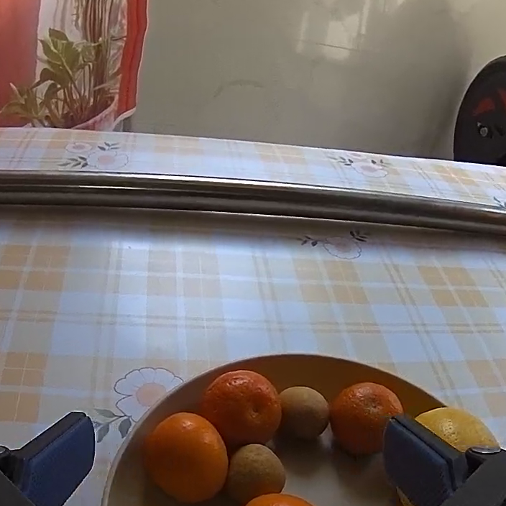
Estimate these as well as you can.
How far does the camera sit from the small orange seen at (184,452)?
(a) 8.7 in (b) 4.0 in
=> (a)
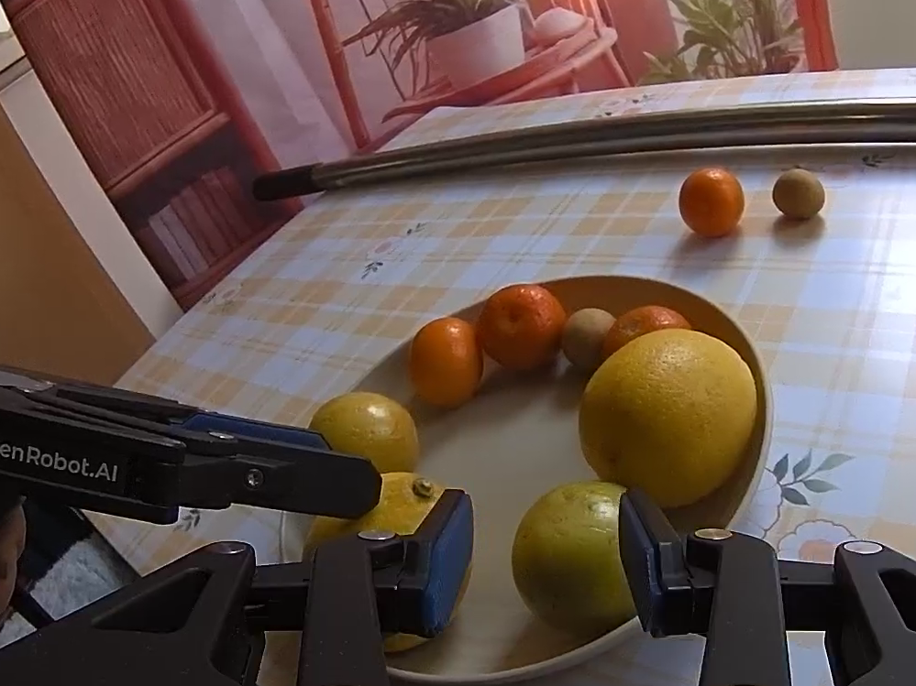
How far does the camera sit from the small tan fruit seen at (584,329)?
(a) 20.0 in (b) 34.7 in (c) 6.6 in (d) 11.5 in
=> (d)
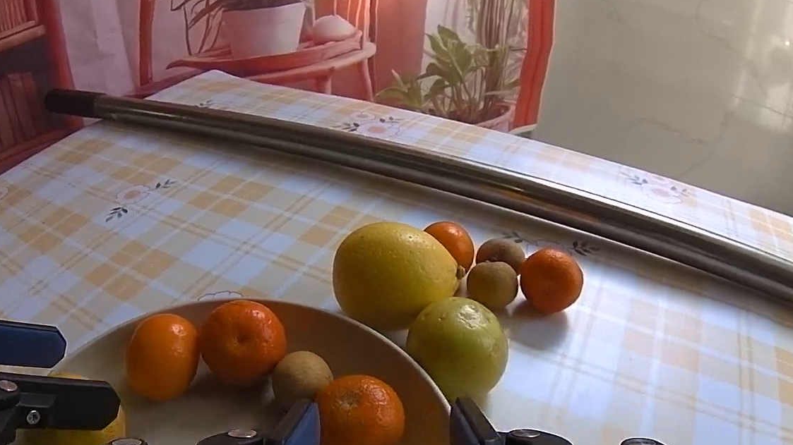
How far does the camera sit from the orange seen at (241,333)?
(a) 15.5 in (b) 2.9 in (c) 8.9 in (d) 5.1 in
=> (c)
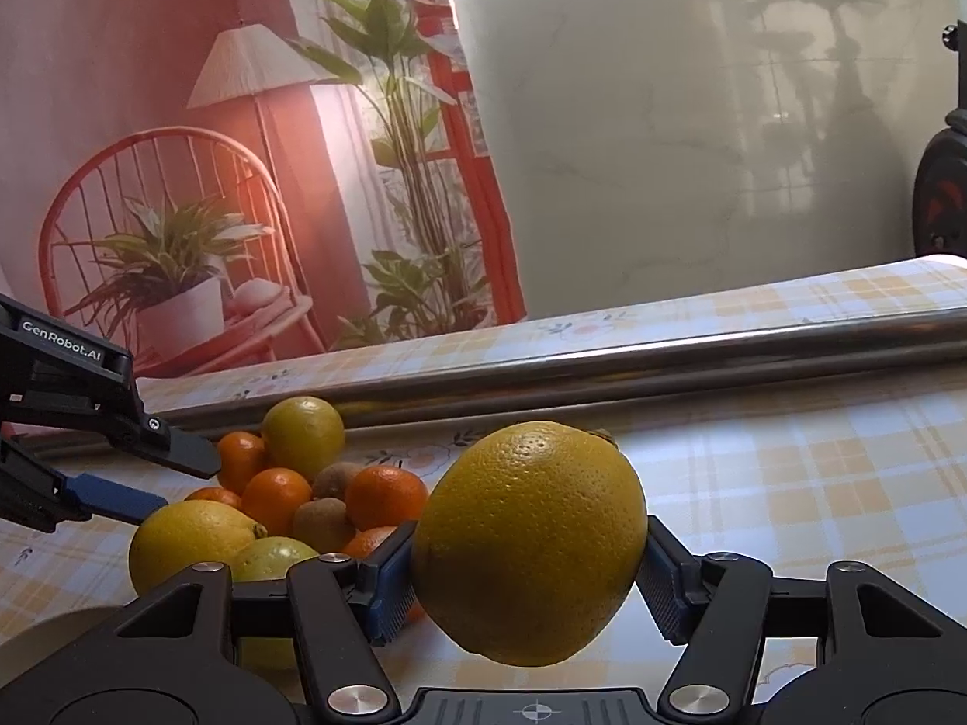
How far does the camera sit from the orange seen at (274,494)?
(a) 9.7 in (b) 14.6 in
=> (a)
